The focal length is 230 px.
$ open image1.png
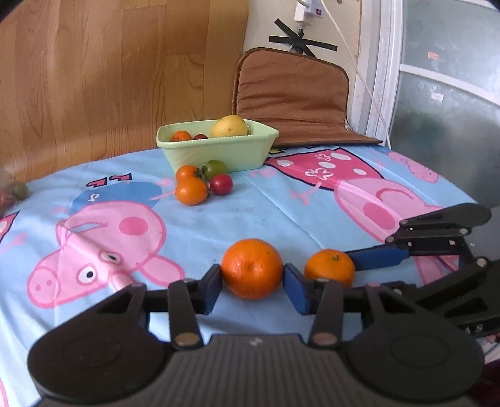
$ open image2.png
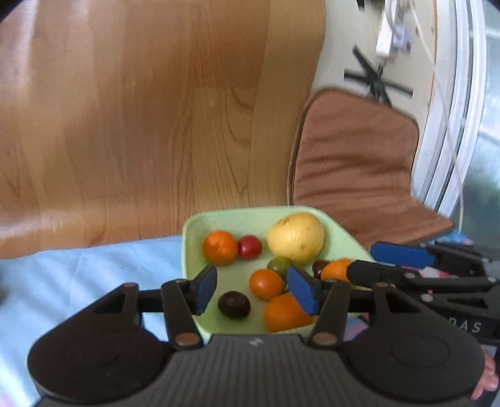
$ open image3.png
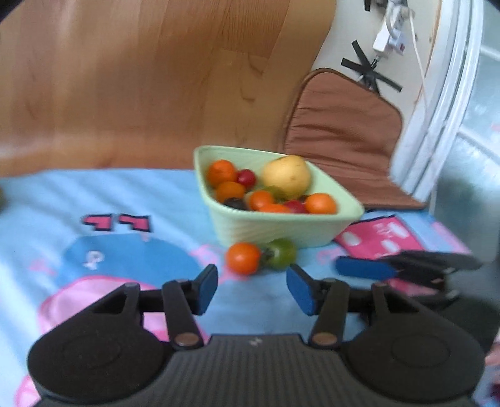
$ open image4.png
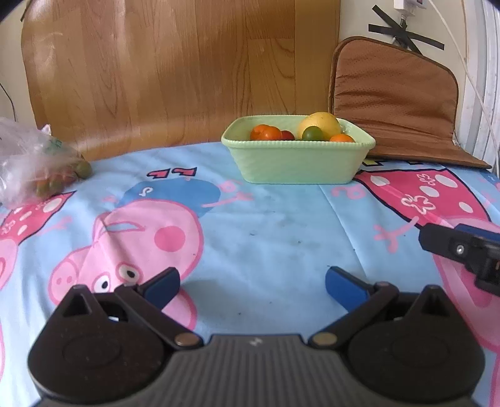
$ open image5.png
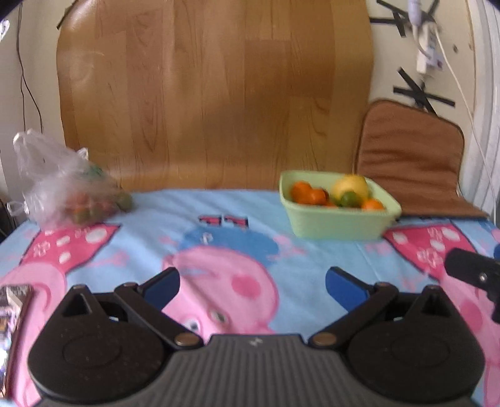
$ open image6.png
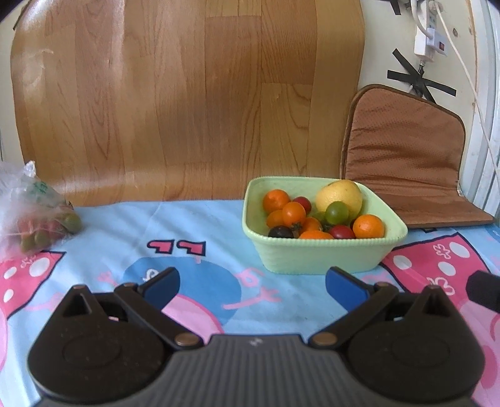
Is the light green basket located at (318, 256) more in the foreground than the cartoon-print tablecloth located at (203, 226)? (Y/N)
Y.

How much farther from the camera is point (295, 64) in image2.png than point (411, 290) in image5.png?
0.062 m.

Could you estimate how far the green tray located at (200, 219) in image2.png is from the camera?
0.262 m.

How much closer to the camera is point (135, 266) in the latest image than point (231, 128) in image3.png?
0.162 m.

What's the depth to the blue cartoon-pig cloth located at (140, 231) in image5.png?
0.316 m.

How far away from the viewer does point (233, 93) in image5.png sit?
0.420 m.

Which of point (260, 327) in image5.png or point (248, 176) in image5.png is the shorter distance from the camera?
Point (260, 327) in image5.png.

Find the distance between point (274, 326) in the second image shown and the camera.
0.163 m.

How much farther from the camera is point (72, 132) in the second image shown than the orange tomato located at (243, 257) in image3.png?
0.037 m.

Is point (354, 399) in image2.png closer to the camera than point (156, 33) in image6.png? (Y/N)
Y.

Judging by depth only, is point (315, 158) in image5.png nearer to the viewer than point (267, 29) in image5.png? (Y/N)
N.

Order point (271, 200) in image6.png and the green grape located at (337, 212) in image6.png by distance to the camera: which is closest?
The green grape located at (337, 212) in image6.png.

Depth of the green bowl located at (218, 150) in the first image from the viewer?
0.286 m.

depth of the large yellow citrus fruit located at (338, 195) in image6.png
0.281 m.

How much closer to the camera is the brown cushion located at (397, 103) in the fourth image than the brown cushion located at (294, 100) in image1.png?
0.152 m.

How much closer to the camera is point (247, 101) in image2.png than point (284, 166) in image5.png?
0.218 m.

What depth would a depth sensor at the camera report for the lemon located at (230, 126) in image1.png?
0.369 m.

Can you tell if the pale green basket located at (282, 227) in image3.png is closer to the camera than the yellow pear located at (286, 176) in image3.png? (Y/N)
Y.

